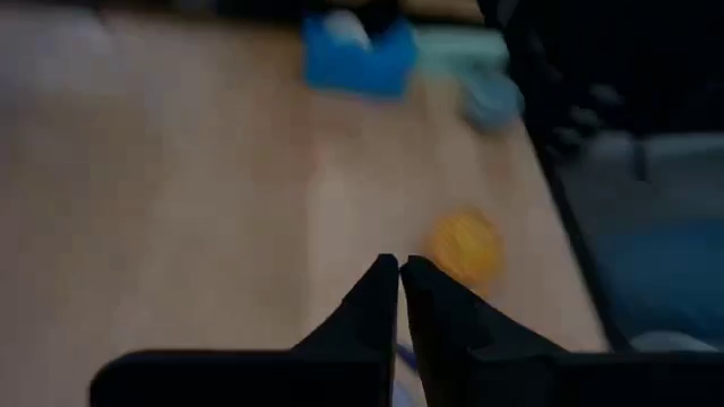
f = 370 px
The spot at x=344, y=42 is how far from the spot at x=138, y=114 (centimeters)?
20.5 centimeters.

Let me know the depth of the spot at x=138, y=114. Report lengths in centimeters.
33.0 centimeters.

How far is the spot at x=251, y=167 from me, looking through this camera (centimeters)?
32.4 centimeters.

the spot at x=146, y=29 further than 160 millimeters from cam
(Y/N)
Y.

